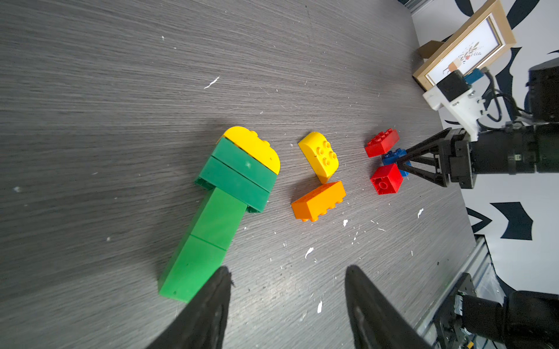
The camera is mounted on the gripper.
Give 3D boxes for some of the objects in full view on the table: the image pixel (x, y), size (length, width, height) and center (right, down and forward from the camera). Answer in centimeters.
1. orange toy block: [316, 203], [6.1, 2.5, 3.2], [4.6, 2.9, 23.8] cm

